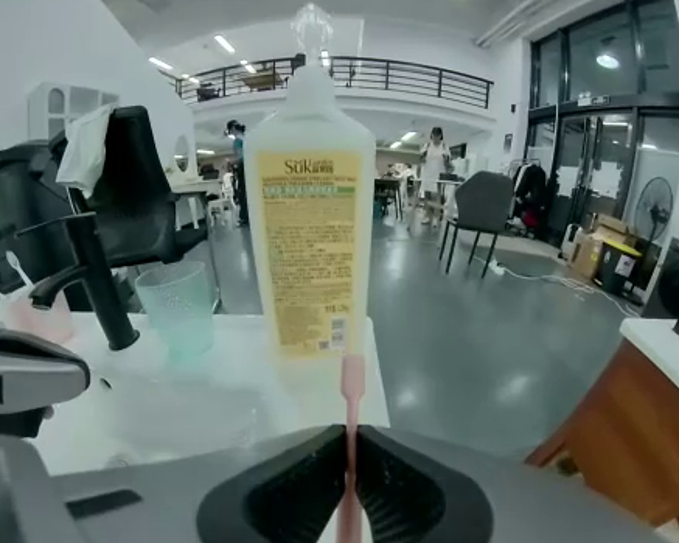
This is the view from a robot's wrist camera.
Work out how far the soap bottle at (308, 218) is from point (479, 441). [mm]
Straight line: 922mm.
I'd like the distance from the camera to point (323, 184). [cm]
16.3cm, roughly.
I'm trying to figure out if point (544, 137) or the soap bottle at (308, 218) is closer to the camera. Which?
The soap bottle at (308, 218), it seems.
